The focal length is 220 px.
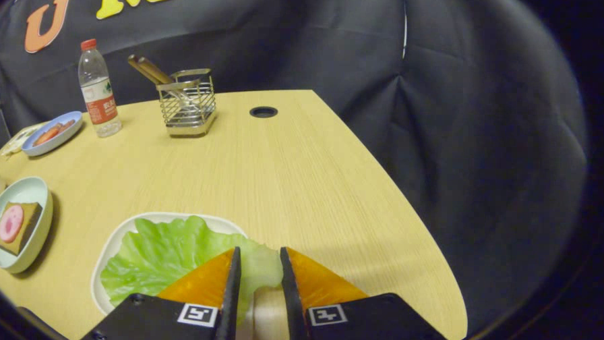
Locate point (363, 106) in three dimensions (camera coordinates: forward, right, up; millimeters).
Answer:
(738, 229, 255)

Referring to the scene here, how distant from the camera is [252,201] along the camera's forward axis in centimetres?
23.3

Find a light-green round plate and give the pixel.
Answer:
(41, 189)

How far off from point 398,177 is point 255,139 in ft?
1.97

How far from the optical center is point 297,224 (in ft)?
0.69

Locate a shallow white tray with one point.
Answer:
[123, 230]

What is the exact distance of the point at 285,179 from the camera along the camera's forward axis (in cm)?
27.3

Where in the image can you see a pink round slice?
(11, 222)

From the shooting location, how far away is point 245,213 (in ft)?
0.70

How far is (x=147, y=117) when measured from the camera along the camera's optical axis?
424 mm

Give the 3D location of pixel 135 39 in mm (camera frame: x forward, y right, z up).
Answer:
(402, -505, 474)

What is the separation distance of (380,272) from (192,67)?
721mm

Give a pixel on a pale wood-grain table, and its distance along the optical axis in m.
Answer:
[292,173], 0.286 m

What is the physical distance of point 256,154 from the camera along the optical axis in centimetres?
31.6

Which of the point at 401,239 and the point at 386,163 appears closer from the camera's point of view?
the point at 401,239

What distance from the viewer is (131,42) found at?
40.1 cm

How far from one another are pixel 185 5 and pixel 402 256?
82.1 cm

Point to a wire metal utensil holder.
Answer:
(189,102)

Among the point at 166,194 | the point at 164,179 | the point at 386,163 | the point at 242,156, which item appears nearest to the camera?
the point at 166,194

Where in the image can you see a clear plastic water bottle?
(98, 88)

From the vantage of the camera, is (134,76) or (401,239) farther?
(134,76)

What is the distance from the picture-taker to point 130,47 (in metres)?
0.41

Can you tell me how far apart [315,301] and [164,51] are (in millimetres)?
751
